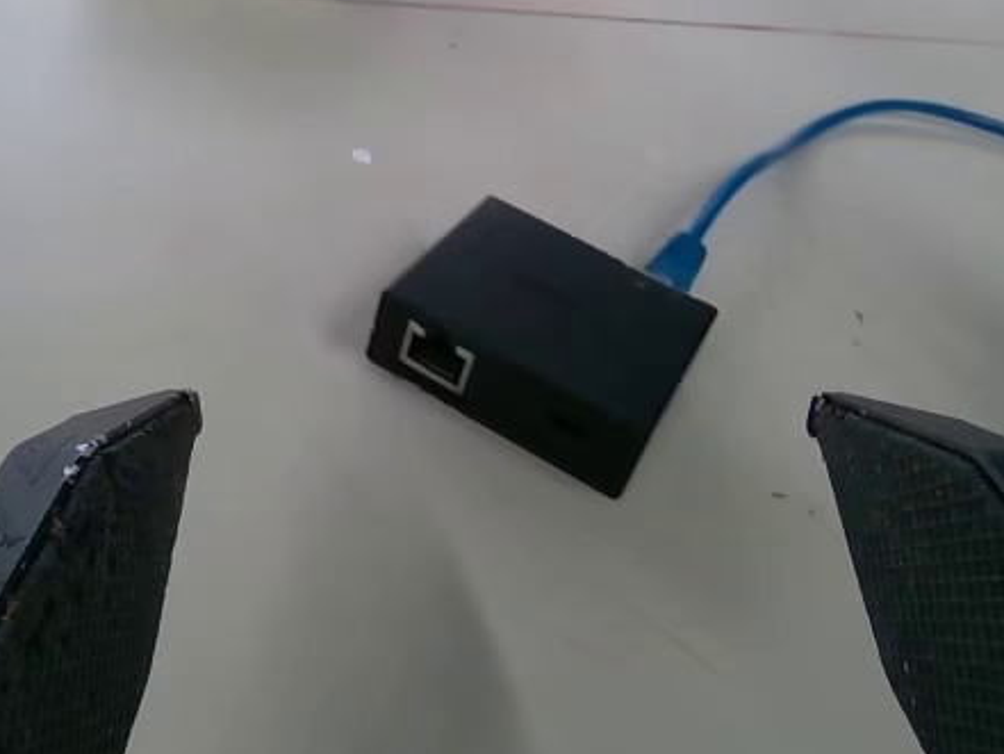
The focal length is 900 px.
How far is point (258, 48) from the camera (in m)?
0.270
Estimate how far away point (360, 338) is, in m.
0.188
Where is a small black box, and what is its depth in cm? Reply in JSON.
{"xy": [554, 345], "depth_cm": 17.2}
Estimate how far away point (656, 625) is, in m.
0.148
